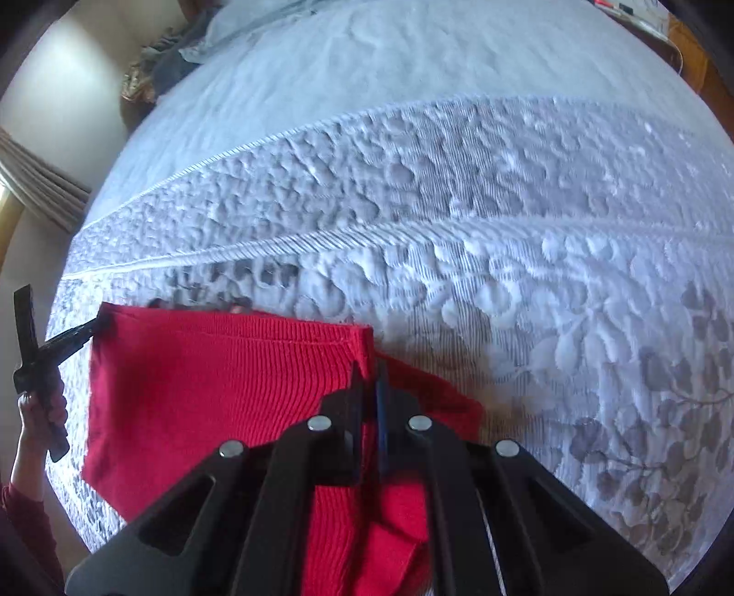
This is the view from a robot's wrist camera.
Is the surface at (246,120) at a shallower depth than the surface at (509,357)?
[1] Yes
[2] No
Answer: 2
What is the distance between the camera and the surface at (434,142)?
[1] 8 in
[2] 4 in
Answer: 1
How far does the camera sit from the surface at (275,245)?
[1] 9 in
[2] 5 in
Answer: 1
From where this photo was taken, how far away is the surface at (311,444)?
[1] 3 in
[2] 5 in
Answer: 1
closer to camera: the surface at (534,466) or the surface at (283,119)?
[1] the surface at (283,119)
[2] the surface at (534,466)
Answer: 2
